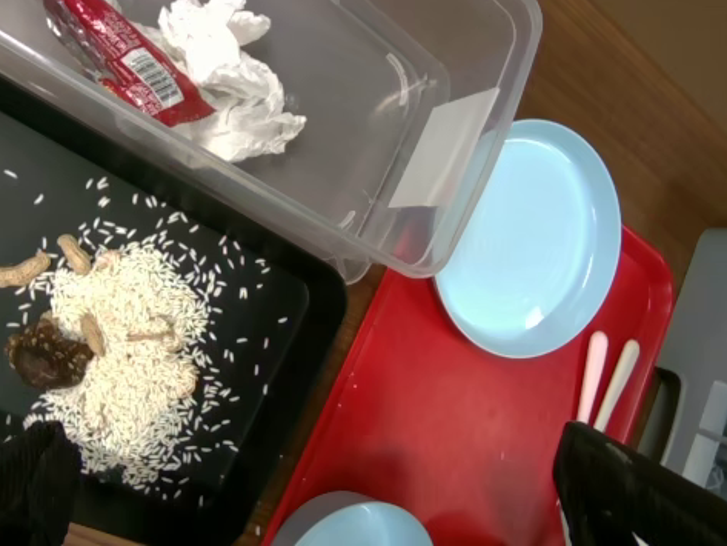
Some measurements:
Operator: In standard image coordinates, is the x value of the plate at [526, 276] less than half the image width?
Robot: no
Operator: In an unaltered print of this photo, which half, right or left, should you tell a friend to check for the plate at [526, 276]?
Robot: right
